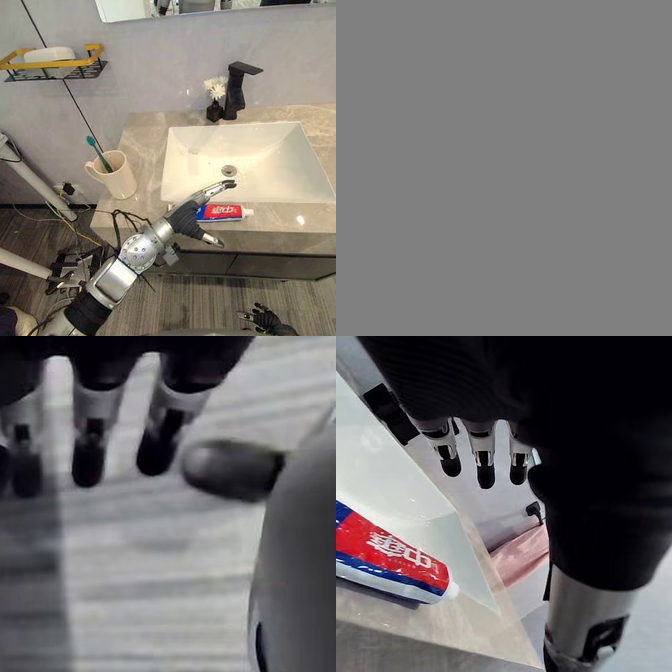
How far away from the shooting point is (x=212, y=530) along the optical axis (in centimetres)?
60.1

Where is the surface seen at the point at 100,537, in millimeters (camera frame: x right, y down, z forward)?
(-98, 49, 611)

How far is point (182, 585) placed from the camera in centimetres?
60.3

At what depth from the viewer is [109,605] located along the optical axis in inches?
23.96

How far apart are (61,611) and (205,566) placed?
0.221 metres

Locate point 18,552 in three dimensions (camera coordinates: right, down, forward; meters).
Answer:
(-0.229, 0.075, 0.617)

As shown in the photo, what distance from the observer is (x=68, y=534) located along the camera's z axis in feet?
2.015

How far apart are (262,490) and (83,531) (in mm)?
245

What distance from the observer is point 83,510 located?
614mm

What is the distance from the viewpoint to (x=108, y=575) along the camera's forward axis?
610 millimetres

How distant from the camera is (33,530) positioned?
61.7cm

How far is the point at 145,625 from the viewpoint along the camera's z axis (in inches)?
23.83

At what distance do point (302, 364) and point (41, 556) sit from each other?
1.418 ft

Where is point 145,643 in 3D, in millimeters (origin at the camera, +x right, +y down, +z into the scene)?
(-31, 202, 605)

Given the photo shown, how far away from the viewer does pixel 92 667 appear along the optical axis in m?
0.609
